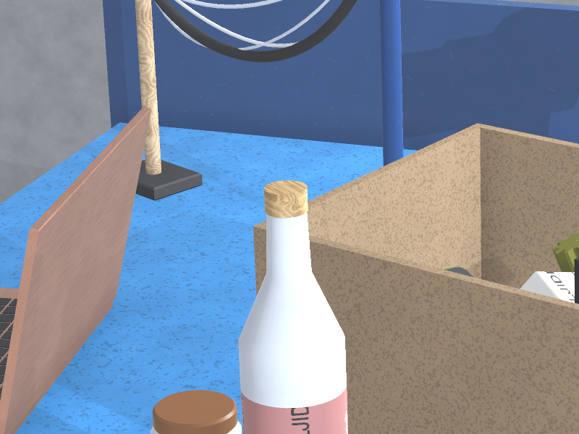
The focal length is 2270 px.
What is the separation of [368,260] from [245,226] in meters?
0.707

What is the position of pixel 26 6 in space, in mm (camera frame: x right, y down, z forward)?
(-518, -414, 4463)

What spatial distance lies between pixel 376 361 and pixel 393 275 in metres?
0.075

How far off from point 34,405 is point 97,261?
159 mm

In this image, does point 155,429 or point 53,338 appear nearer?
point 155,429

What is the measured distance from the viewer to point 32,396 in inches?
76.67

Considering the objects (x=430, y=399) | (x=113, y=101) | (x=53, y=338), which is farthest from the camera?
(x=113, y=101)

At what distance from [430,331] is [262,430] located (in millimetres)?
147

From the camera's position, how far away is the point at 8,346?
6.766 feet

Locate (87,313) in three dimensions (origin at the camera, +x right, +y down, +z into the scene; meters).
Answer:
(-0.184, 0.088, 2.074)

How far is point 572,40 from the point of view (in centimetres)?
246.0

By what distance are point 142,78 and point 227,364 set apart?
1.671 feet

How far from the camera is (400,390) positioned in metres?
1.687

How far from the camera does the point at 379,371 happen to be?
1695 mm

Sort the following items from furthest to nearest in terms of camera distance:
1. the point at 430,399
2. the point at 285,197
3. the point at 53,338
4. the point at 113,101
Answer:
the point at 113,101 > the point at 53,338 > the point at 430,399 > the point at 285,197

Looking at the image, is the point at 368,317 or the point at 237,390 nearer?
the point at 368,317

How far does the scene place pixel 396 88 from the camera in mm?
2158

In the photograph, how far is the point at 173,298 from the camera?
2.190 metres

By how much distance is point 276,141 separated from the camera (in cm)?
262.5

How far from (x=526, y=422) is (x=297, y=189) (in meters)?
0.238

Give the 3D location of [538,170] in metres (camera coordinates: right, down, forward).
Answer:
(0.210, -0.039, 1.912)

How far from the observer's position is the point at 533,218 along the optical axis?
193.2 centimetres
